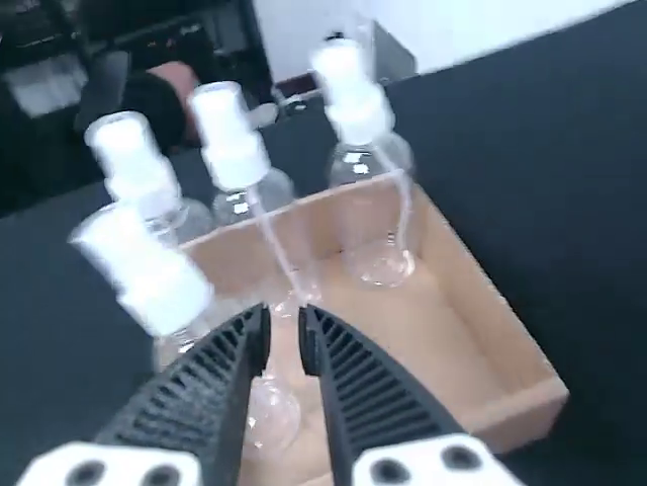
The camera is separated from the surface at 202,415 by 3.4 inches.
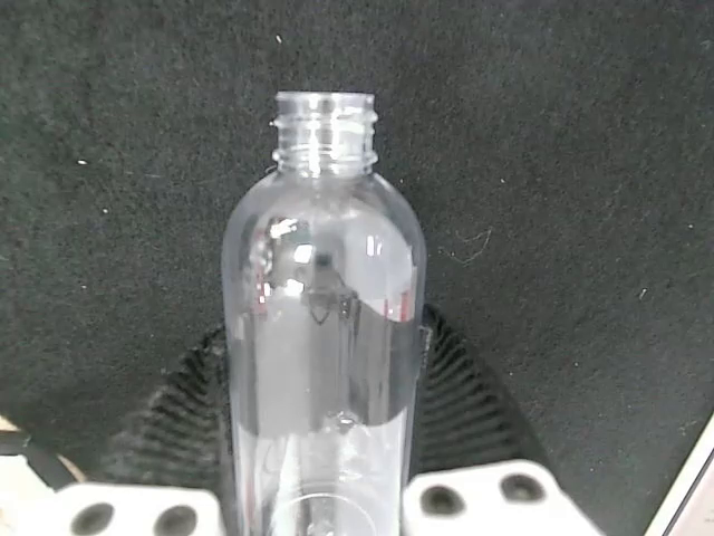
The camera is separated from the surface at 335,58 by 5.4 inches.
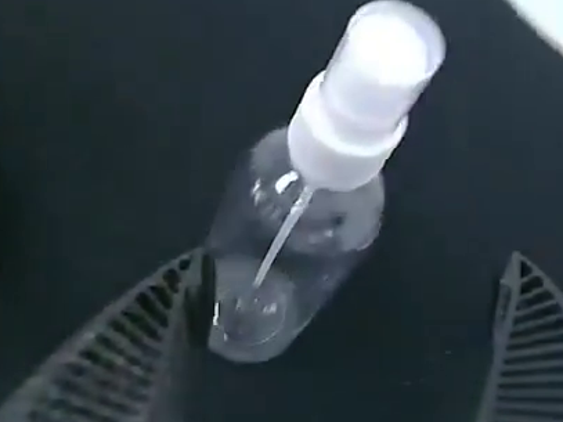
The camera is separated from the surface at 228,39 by 11.2 inches.
